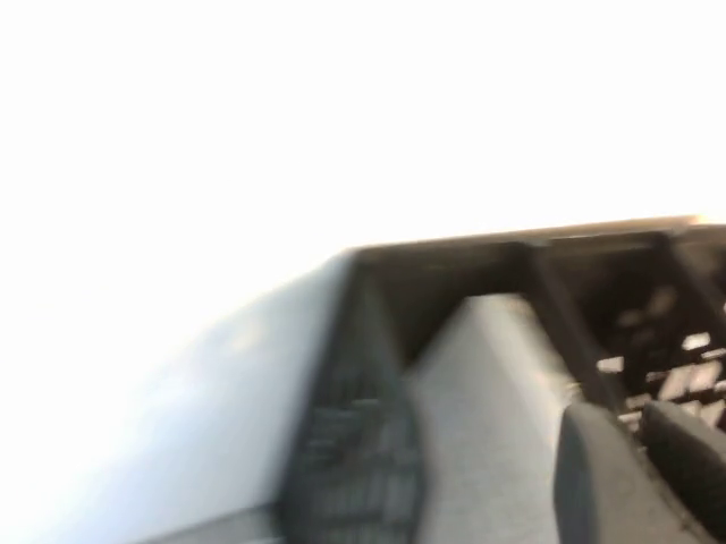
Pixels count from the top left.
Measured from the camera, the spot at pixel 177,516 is 46.7 cm away.
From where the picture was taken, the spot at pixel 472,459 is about 36.8 cm away.
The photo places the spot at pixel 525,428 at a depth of 33.5 cm.
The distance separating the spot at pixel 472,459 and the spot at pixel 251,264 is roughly 16.8 cm.
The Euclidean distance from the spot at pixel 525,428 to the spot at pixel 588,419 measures 24.2 cm.
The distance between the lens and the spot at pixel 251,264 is 28.8 cm.
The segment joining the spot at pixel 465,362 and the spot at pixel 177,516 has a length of 23.4 cm.
